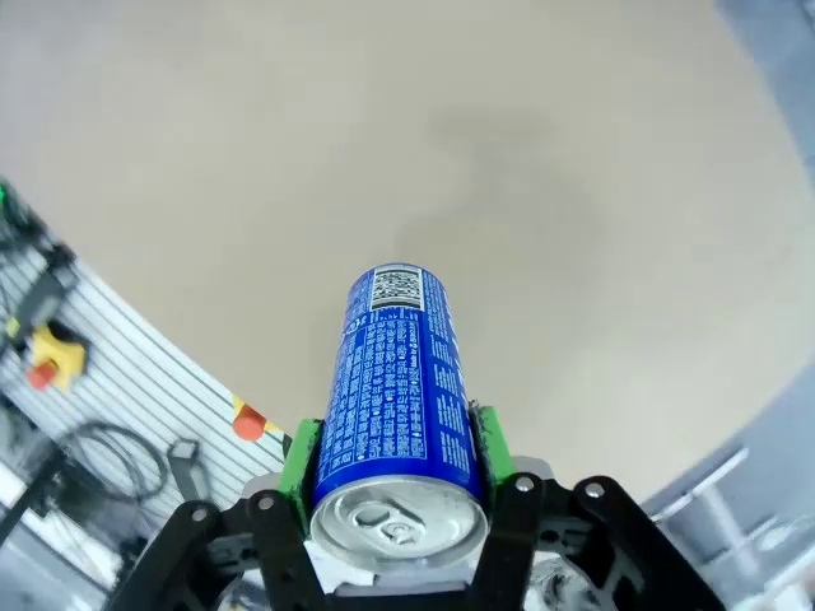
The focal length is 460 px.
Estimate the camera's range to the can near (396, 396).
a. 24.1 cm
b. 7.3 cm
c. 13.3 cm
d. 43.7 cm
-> c
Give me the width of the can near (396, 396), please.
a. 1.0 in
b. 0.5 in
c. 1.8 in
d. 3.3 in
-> c
